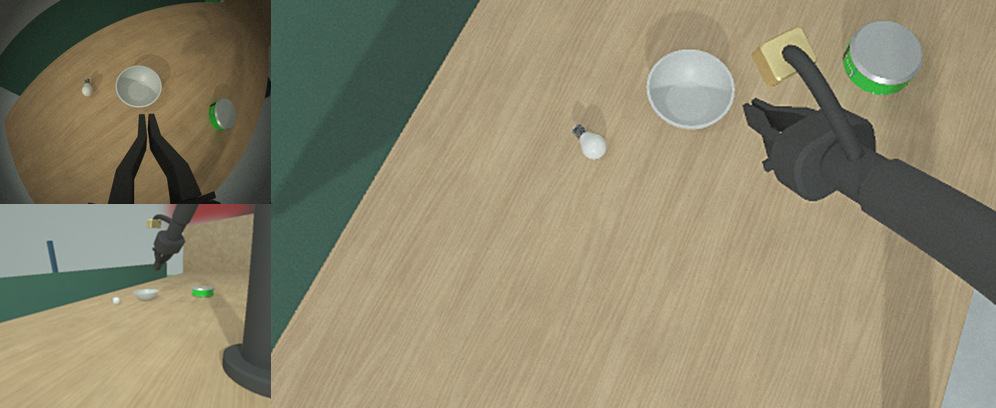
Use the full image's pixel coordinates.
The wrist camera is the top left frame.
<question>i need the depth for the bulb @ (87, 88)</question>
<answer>24.2 centimeters</answer>
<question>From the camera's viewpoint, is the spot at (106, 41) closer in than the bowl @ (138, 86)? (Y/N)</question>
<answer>N</answer>
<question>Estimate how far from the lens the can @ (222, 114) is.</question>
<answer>21.1 centimeters</answer>
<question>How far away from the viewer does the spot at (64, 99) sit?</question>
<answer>26.4 centimeters</answer>
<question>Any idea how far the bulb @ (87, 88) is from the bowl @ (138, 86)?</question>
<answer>12.3 centimeters</answer>
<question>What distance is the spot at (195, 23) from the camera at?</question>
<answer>35.7 centimeters</answer>
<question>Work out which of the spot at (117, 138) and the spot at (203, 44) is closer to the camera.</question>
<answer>the spot at (117, 138)</answer>
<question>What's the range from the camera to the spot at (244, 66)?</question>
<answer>29.8 centimeters</answer>
